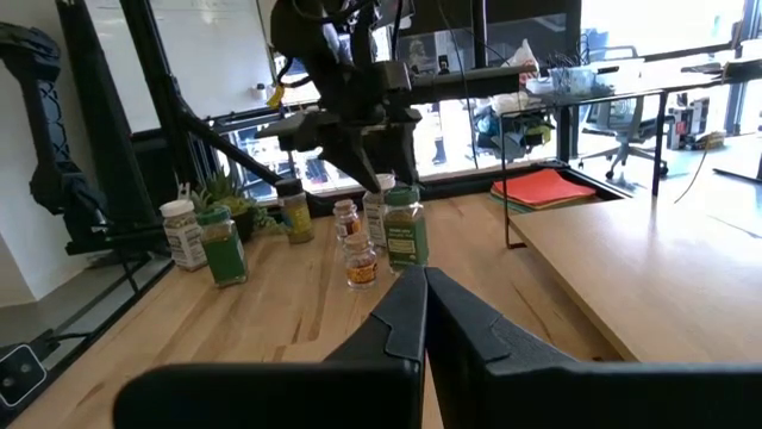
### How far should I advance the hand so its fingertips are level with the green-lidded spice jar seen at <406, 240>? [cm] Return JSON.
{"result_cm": 35.3}

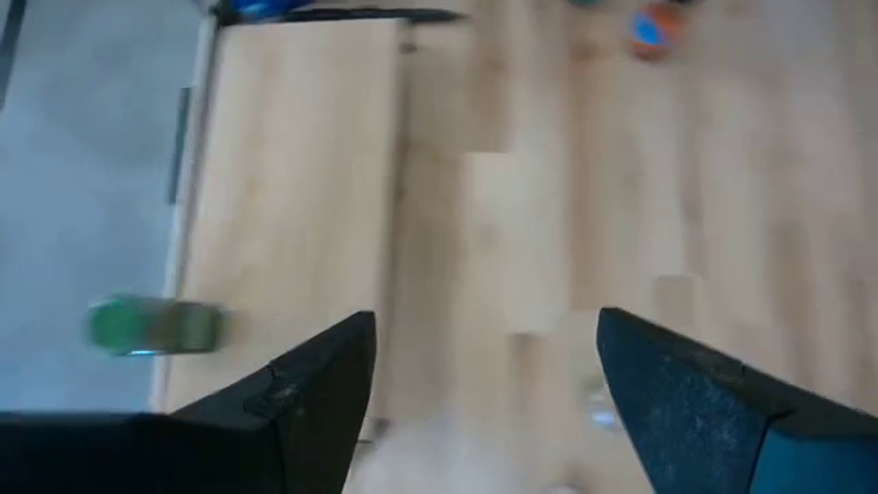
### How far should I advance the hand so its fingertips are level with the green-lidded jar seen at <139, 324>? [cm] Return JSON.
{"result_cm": 16.9}

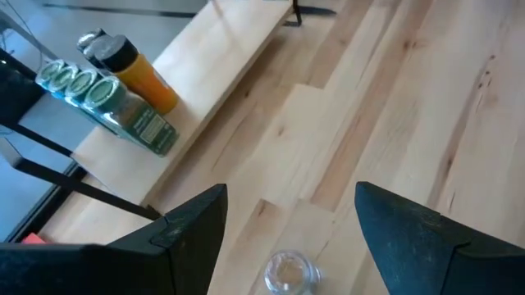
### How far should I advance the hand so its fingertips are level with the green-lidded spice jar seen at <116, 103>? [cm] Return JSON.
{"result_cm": 18.4}

